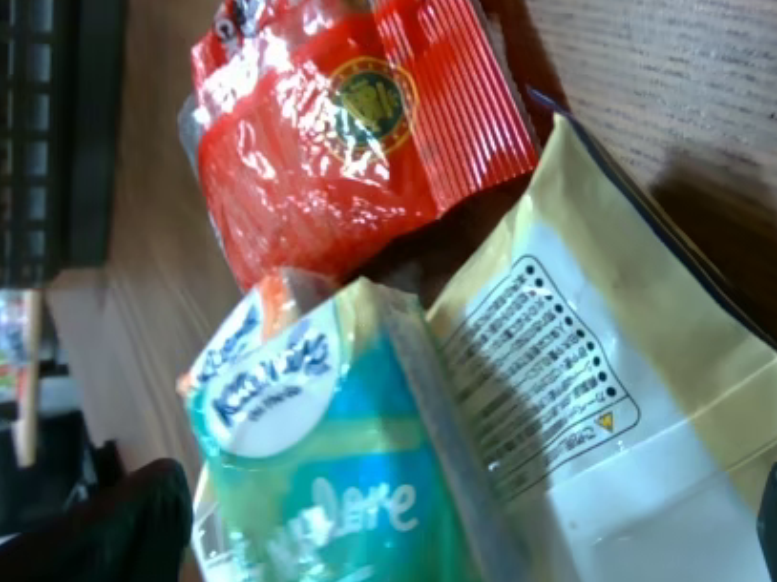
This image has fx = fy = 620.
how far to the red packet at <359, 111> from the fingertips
99 millimetres
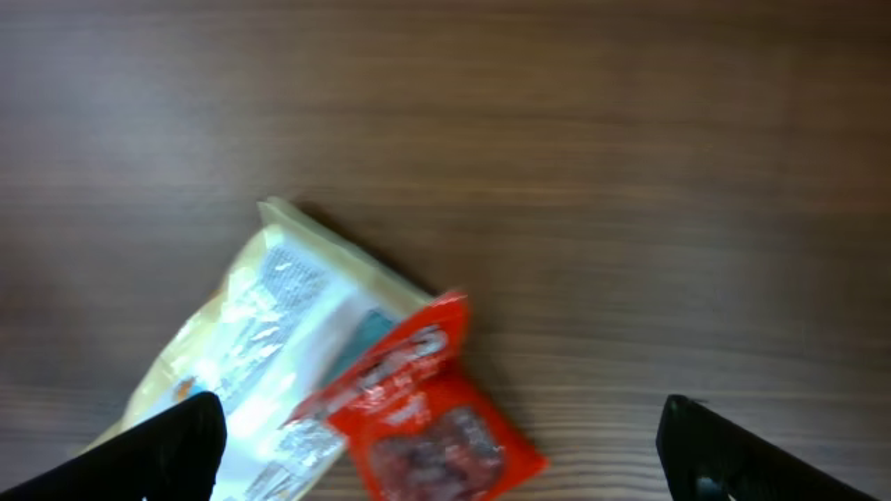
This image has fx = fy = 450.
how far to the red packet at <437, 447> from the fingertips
184 millimetres
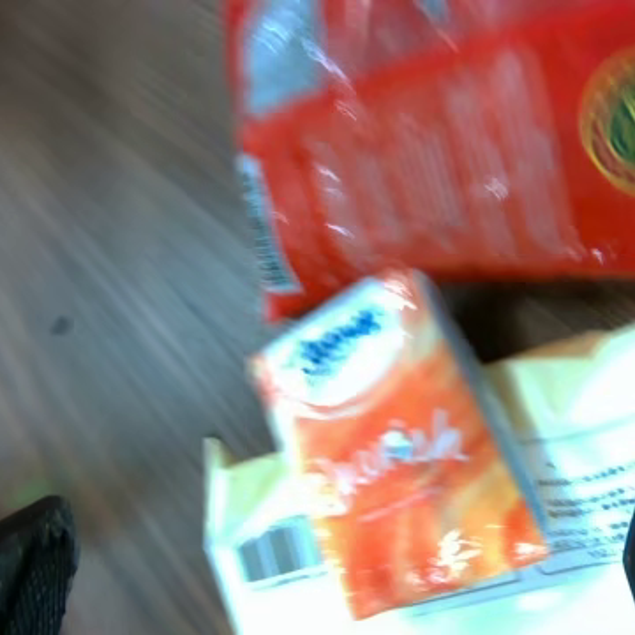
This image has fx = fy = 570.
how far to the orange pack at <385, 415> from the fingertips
42 millimetres
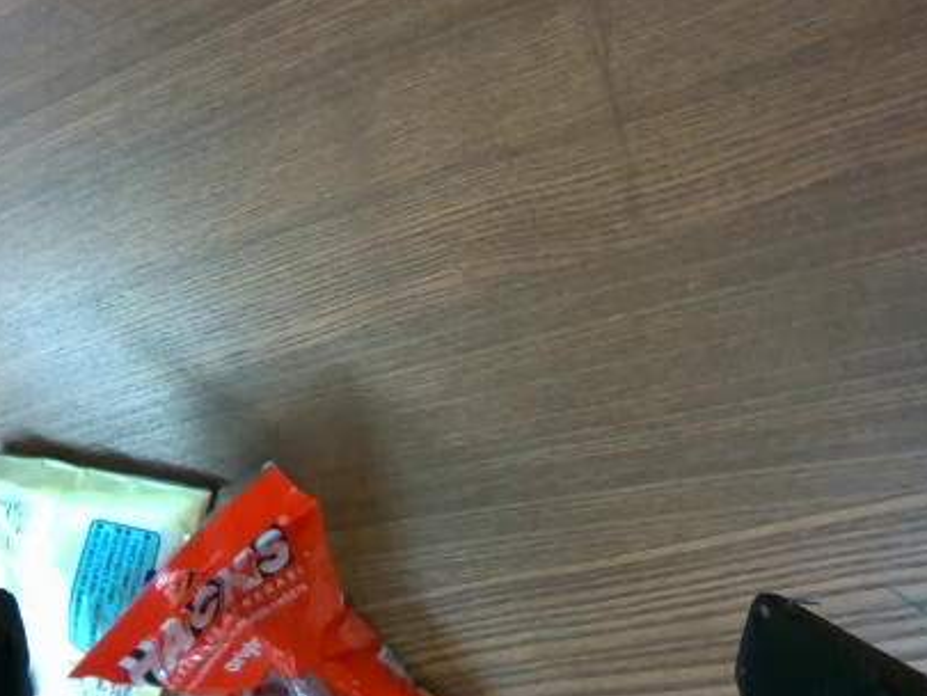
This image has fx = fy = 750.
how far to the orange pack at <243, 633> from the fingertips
210 millimetres
